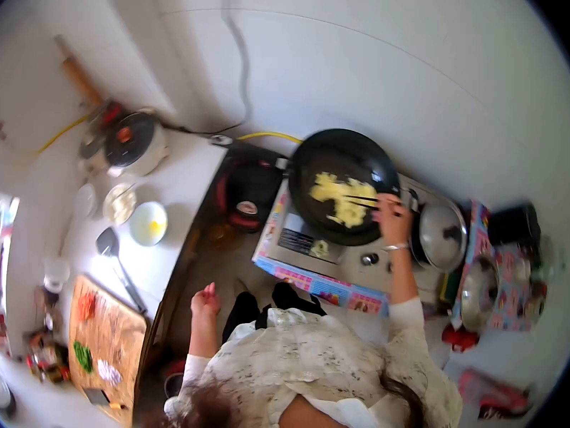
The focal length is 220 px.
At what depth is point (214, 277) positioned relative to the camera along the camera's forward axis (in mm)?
1184

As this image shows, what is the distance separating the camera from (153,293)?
1.969 ft

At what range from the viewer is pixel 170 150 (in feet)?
2.325

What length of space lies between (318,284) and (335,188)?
13.62 inches

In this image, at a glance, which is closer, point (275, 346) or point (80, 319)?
point (275, 346)

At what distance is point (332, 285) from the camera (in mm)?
744

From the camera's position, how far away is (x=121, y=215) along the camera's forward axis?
1.919 ft

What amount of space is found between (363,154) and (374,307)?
0.558m

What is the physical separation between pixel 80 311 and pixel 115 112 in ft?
2.562

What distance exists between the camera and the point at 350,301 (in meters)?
0.733

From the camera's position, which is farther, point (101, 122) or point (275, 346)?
point (101, 122)

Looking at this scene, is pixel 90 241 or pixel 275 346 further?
pixel 90 241

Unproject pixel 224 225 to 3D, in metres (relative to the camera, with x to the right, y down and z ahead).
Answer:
(-0.316, 0.063, 1.129)

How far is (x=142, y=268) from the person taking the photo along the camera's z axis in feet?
1.976

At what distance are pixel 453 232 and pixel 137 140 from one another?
1133 mm

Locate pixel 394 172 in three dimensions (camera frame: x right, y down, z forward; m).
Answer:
(0.316, -0.117, 0.571)

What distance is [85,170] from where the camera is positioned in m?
0.578

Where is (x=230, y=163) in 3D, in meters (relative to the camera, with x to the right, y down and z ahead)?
(-0.286, -0.269, 1.129)

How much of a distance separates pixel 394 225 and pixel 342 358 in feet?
0.895

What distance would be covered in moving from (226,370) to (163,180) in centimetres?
67.9

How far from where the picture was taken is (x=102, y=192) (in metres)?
0.647
